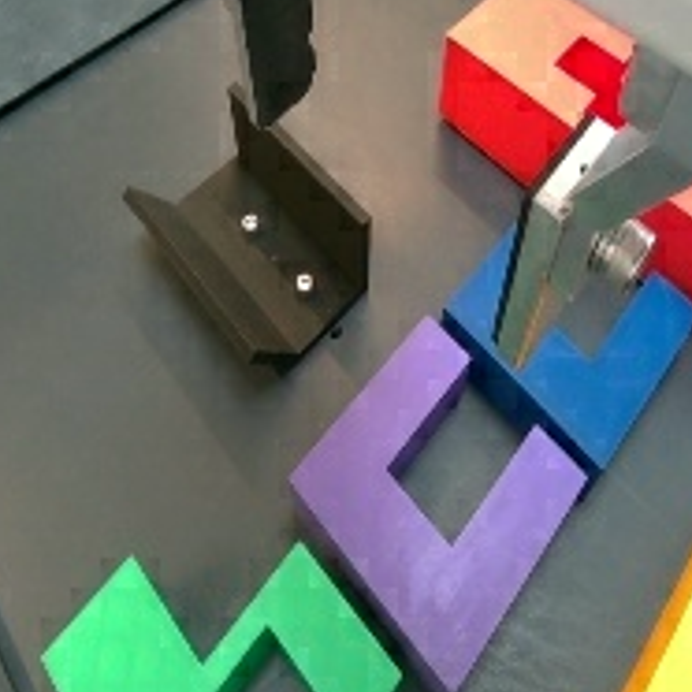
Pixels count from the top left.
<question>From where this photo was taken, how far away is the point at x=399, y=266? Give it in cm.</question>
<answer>36.1 cm.</answer>
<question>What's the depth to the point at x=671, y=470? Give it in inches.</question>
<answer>11.9 in.</answer>
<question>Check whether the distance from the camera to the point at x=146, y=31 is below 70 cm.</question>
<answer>Yep.</answer>
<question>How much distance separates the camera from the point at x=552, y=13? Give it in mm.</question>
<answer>382 mm.</answer>
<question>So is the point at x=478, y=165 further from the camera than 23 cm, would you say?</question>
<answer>Yep.</answer>
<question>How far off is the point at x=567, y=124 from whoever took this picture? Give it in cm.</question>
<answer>33.6 cm.</answer>
